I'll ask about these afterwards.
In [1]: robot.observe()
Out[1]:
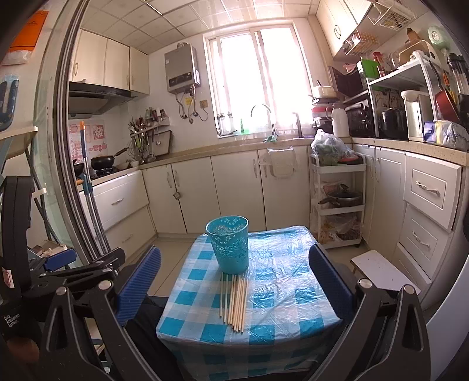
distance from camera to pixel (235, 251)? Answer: approx. 0.509m
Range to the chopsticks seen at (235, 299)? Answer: approx. 0.429m
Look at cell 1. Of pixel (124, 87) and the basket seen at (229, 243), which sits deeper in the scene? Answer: pixel (124, 87)
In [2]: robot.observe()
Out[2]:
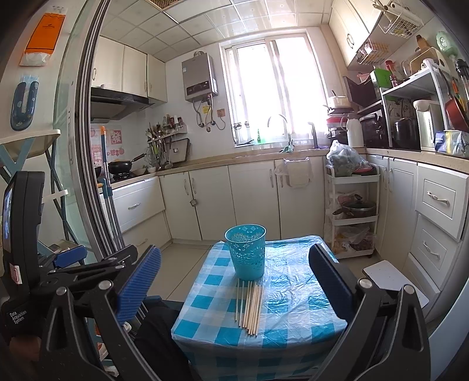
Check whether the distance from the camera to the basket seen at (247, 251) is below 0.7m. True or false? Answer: true
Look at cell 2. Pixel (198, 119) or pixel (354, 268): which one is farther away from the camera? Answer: pixel (198, 119)
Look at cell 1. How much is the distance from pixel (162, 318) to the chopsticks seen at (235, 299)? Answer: approx. 0.206m
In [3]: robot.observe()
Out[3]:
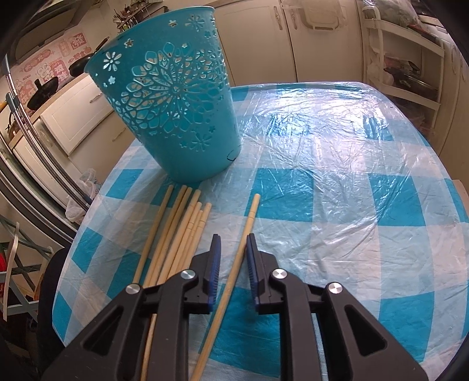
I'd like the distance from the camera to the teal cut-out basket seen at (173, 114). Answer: approx. 0.122m
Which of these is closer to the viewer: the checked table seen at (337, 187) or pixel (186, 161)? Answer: the checked table seen at (337, 187)
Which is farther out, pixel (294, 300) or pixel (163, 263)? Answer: pixel (163, 263)
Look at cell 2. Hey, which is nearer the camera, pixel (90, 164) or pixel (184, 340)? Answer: pixel (184, 340)
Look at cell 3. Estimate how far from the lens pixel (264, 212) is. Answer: approx. 0.143m
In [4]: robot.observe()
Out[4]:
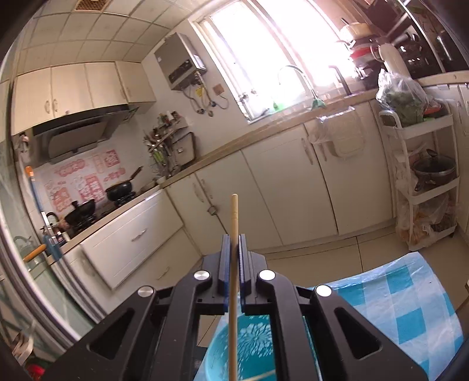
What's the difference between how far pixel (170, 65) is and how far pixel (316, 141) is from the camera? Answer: approx. 0.528m
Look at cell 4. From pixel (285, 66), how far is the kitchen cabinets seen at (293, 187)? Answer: approx. 0.850m
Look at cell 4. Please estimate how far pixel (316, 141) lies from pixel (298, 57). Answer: approx. 0.937m
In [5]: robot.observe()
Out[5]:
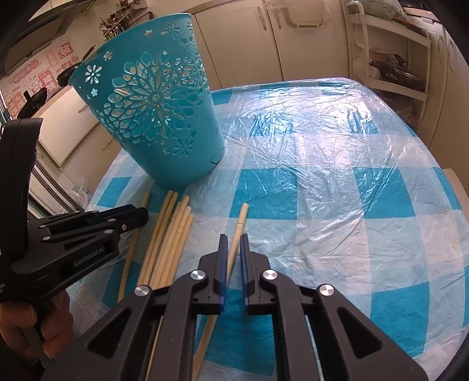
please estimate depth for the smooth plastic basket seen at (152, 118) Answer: approx. 0.119m
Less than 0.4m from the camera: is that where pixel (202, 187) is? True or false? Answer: true
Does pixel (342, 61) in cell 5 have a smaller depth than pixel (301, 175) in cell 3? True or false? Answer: false
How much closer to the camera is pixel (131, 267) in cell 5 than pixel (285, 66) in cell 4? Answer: 0.824m
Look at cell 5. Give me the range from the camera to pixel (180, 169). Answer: approx. 0.168m
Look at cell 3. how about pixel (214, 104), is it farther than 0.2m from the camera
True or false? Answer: false
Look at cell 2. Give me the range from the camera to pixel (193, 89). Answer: approx. 1.689m
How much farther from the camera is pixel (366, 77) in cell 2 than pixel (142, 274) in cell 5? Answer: 0.934m
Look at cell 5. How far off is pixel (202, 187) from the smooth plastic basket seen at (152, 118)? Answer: approx. 0.084m
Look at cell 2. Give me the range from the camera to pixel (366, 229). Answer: approx. 1.030m
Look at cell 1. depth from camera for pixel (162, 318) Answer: approx. 0.366m
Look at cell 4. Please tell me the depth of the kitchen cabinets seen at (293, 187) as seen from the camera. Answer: approx. 0.933m
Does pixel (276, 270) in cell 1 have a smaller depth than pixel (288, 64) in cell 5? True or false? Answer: true
